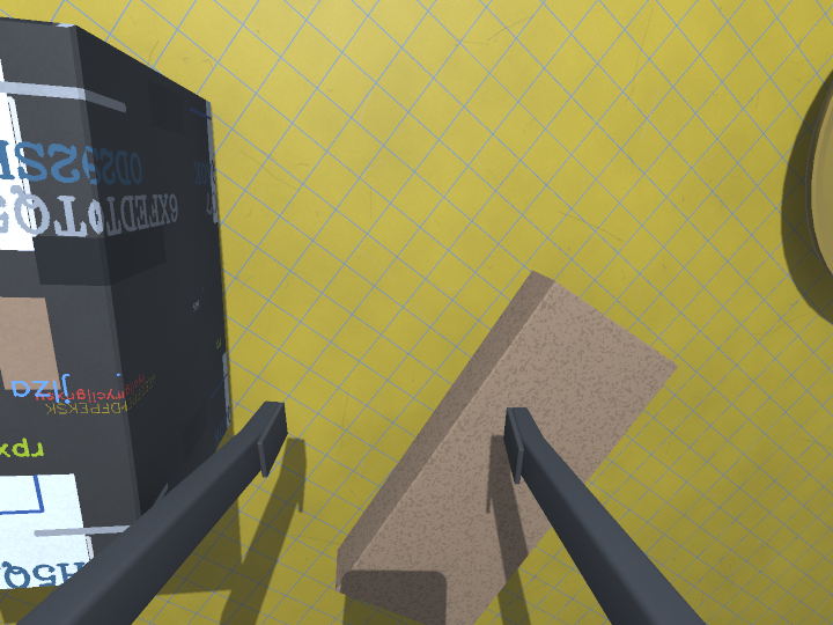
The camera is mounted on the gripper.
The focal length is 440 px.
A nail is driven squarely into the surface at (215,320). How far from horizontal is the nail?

0°

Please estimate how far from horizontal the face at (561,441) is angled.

0°

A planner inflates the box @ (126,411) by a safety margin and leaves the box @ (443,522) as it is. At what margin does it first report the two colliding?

0.080 meters

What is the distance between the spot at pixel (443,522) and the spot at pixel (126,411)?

0.147 meters

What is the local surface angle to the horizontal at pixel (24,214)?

0°

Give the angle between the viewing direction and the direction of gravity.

18°

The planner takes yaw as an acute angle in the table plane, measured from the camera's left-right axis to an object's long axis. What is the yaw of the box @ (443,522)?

57°

